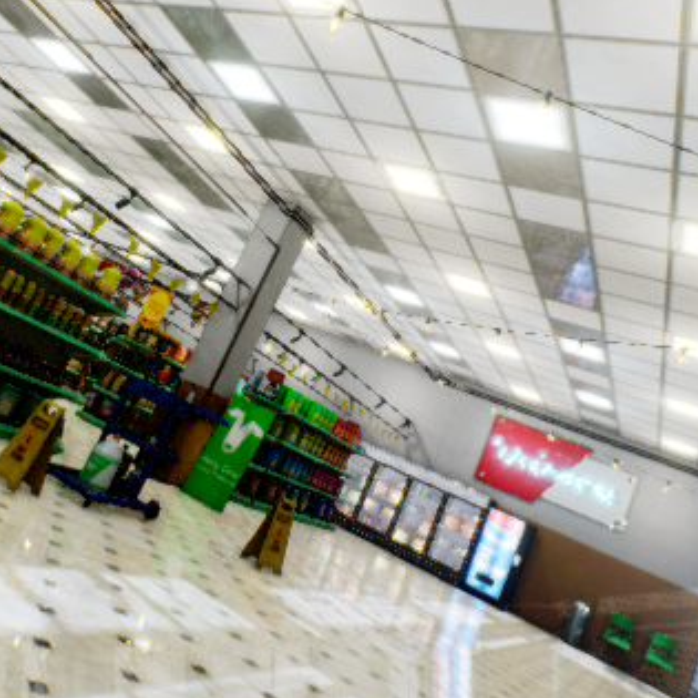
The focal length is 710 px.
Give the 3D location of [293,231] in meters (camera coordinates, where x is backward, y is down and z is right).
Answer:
(-11.98, -2.07, -0.98)

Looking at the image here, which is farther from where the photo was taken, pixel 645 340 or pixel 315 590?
pixel 645 340

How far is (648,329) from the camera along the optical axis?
10845 millimetres

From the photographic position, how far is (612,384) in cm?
1452

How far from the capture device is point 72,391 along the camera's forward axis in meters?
9.15

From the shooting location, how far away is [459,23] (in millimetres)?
5759

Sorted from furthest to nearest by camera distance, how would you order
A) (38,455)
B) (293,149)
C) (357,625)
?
(293,149)
(357,625)
(38,455)

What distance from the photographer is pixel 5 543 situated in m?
4.46

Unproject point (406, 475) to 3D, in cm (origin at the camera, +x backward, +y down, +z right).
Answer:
(-1950, 319, 143)

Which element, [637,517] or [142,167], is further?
[637,517]

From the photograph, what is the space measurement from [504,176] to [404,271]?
5.10 m

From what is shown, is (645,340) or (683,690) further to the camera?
(683,690)

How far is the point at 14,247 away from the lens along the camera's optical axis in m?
7.19

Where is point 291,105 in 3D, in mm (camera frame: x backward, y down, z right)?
(-8424, -3042, -727)

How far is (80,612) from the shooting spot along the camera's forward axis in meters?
3.98

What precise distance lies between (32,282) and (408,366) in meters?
14.7

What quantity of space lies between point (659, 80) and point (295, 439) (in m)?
10.5

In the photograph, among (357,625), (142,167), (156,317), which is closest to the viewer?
(357,625)

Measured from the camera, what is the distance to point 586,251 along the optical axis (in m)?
9.12

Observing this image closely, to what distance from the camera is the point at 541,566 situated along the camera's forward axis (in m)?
18.7

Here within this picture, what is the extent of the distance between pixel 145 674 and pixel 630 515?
1677 cm

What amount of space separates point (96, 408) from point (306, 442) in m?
4.54

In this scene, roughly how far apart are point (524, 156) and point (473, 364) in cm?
1094
